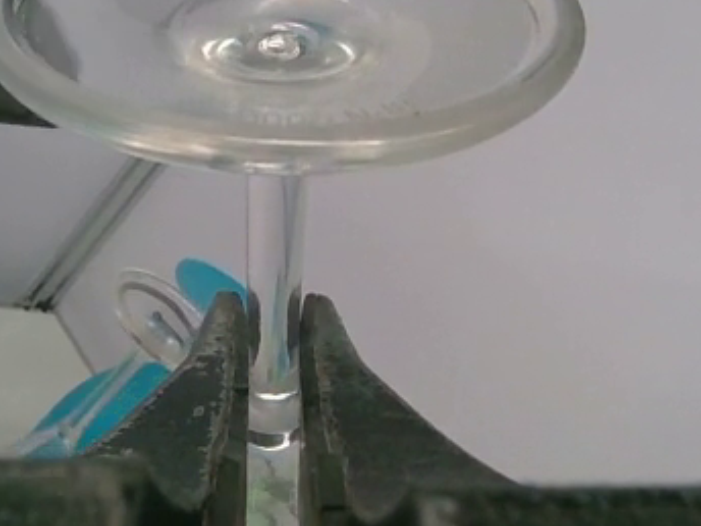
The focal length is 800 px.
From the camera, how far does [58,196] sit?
0.95 m

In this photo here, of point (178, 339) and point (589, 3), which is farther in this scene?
point (589, 3)

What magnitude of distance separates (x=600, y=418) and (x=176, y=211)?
538 millimetres

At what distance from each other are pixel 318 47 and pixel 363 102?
0.50 inches

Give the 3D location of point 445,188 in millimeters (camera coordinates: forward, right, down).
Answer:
(806, 94, -75)

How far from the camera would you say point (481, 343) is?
0.78 metres

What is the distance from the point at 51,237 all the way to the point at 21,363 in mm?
186

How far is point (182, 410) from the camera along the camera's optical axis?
0.09 metres

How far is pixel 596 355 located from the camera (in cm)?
72.6

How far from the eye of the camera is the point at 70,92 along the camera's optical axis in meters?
0.09

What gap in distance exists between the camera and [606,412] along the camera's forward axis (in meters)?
0.72

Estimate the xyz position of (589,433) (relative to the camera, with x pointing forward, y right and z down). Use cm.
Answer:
(72.4, 20.8, 14.8)

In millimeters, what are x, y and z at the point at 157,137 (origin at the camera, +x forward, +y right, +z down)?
(79, -20, -13)

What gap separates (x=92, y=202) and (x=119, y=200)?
0.110ft

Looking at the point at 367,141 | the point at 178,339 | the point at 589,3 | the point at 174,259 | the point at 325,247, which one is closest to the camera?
the point at 367,141

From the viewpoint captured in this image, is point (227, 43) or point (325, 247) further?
point (325, 247)

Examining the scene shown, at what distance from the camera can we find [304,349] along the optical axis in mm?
117

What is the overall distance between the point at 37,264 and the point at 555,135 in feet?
2.15

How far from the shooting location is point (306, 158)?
79 millimetres

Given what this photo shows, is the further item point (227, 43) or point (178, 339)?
point (178, 339)

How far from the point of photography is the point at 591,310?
2.395ft

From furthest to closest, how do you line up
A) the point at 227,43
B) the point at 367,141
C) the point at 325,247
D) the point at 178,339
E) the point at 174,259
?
the point at 174,259
the point at 325,247
the point at 178,339
the point at 227,43
the point at 367,141

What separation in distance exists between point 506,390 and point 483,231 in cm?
15.1
